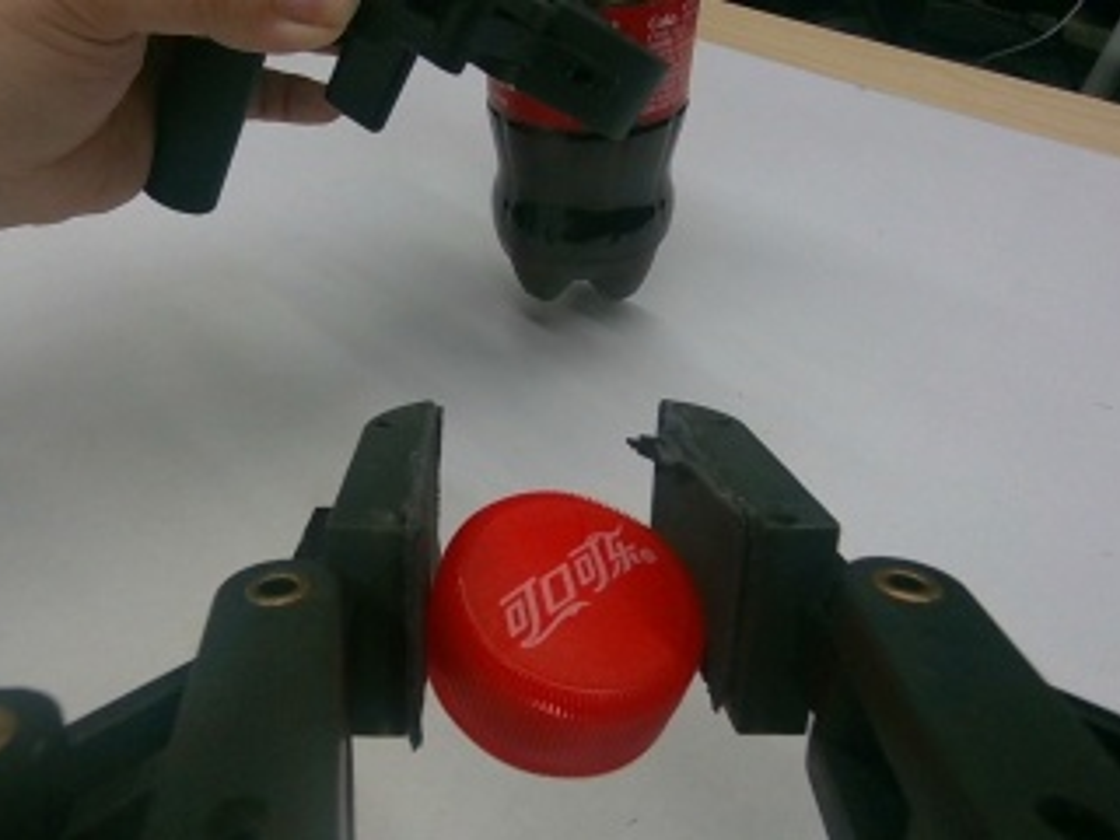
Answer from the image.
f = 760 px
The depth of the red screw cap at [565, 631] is 79 mm.
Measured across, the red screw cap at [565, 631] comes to 28 mm.
